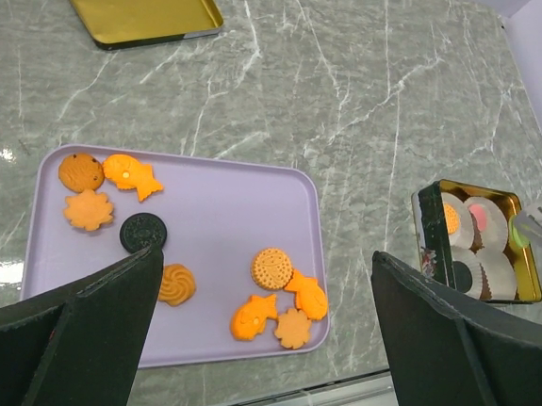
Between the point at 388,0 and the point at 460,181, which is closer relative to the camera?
the point at 460,181

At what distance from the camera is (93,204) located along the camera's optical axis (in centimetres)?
36.7

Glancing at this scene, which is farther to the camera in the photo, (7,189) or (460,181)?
(460,181)

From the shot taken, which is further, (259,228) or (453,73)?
(453,73)

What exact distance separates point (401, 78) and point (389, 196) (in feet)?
0.772

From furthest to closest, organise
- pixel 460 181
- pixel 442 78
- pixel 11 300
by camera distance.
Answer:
pixel 442 78, pixel 460 181, pixel 11 300

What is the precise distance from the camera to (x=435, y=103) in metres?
0.652

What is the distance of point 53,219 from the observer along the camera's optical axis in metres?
0.359

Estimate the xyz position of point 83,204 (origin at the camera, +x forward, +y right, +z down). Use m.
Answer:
(0.364, -0.183, 0.002)

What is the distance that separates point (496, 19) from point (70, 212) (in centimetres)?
97.1

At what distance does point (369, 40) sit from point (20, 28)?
0.509 metres

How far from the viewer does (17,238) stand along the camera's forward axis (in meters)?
0.346

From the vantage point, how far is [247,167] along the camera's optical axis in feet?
1.493

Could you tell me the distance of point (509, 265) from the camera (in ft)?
1.832

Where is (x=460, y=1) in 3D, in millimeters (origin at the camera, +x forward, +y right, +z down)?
(809, 419, -446)

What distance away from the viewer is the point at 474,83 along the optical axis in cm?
72.4

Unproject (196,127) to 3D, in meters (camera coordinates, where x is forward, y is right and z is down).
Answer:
(0.457, -0.091, -0.092)

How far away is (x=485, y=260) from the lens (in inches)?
21.43

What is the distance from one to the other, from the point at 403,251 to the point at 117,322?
0.468 m

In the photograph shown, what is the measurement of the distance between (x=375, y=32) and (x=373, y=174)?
28.7 cm

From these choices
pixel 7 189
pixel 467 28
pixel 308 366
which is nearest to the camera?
pixel 7 189

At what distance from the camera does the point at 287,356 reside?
1.319 feet

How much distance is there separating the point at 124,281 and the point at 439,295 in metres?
0.092
